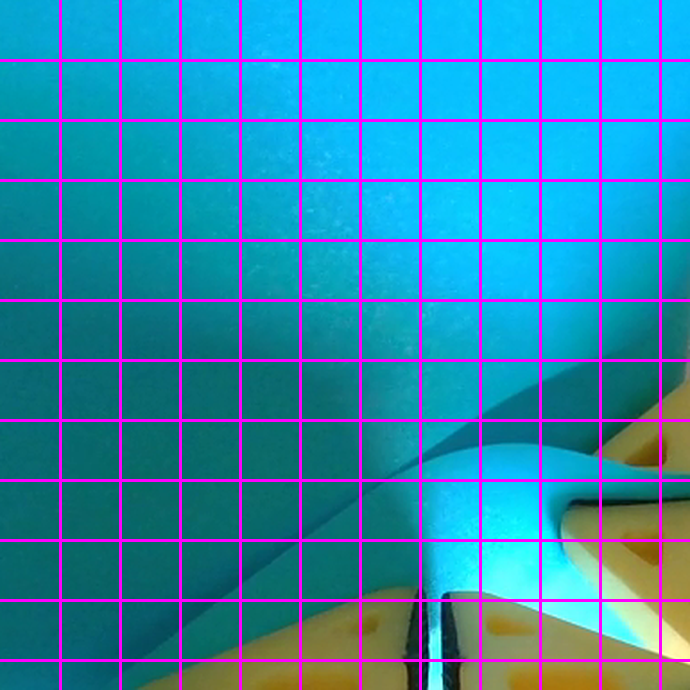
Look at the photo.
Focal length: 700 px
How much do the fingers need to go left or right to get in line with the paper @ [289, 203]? left by 1.4 cm
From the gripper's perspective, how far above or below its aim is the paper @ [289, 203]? up by 5.7 cm
